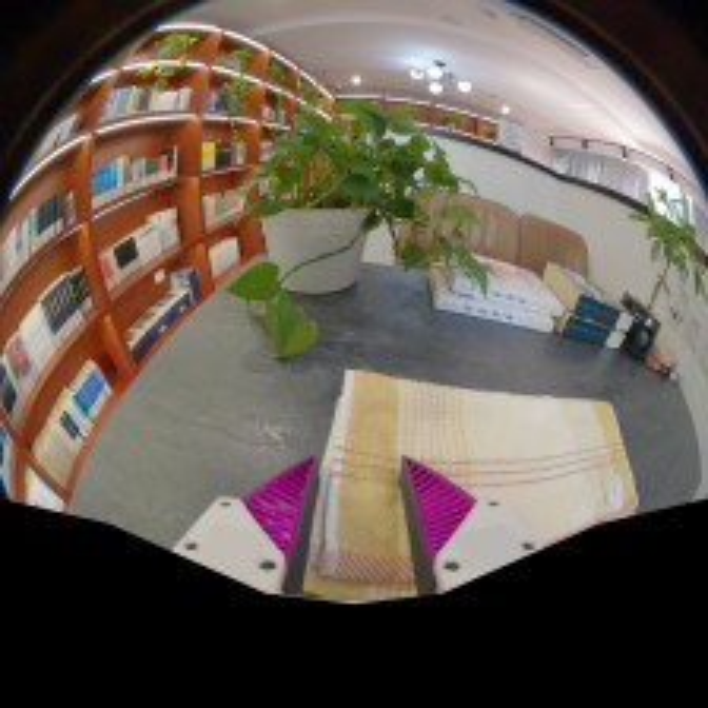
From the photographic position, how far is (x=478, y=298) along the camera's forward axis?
1.252 ft

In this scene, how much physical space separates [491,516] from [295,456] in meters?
0.16

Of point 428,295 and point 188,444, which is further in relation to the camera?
point 428,295

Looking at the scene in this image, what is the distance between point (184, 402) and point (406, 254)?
0.34 m

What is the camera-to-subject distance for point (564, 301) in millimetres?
383

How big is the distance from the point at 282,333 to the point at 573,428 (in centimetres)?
33.2

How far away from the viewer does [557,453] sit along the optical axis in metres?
0.19

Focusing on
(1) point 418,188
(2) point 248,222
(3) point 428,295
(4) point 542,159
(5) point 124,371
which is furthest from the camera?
(4) point 542,159

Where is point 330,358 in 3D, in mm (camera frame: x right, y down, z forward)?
(-26, 6, 298)

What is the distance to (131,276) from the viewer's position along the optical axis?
101.4cm

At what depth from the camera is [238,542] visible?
0.233ft

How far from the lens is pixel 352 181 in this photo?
0.833 feet

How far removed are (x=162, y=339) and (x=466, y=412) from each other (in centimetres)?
167.6

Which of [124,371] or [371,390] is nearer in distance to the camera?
[371,390]

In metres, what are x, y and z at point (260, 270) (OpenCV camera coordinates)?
(-0.097, -0.086, 0.266)

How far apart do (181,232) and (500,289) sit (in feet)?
5.89

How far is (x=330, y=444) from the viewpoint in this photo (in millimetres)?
203

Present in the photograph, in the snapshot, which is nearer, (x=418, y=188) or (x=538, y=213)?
(x=418, y=188)

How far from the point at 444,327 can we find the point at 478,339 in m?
0.05

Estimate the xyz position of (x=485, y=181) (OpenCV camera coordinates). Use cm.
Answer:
(66.4, -87.2, 108.7)

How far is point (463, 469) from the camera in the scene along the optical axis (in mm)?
192

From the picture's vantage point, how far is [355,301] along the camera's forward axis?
39.4cm

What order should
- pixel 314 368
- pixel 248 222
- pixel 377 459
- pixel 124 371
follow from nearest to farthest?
pixel 377 459 → pixel 314 368 → pixel 124 371 → pixel 248 222
